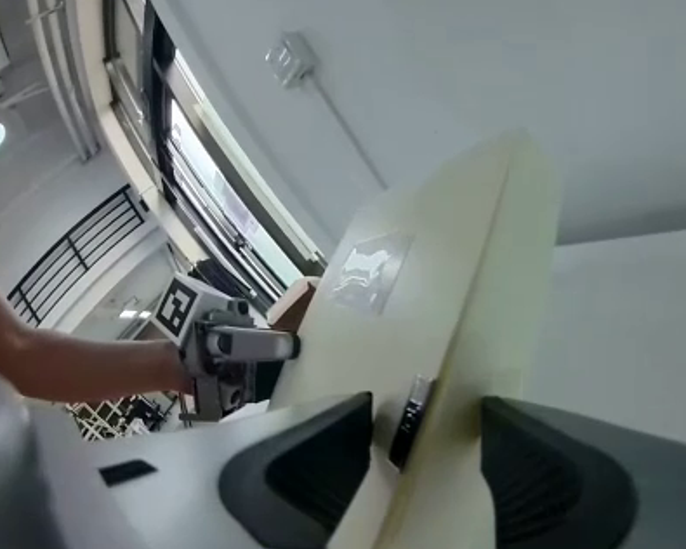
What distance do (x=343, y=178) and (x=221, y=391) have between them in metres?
0.478

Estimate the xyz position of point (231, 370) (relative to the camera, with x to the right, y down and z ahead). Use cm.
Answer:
(-12.6, 10.4, 28.9)

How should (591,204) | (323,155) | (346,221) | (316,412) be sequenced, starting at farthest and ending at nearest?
(346,221)
(323,155)
(591,204)
(316,412)

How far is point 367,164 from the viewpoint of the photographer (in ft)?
1.691

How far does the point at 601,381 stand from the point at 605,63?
344 mm

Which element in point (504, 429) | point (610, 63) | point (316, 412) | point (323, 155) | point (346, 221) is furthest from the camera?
point (346, 221)

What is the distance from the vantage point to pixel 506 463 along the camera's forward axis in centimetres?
6.5

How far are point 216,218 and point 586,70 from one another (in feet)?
8.709

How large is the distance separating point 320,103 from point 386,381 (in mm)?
551

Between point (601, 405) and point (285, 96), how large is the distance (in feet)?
2.378

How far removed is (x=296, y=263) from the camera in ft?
5.825

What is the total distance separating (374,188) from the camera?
1.789ft

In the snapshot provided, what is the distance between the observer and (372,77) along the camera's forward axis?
1.248 feet

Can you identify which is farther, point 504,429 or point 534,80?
point 534,80

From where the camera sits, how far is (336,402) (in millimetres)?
98

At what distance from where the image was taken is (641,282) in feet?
0.448

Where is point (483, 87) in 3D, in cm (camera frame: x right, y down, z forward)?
(17.4, -25.9, 27.2)

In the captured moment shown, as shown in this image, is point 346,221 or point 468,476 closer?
point 468,476

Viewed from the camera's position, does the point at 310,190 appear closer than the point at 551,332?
No

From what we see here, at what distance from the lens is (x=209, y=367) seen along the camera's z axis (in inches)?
10.96

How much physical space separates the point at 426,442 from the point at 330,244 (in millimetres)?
725

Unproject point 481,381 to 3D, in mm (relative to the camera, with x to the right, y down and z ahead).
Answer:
(51, 43, 88)

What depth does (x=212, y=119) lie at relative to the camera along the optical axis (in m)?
1.473
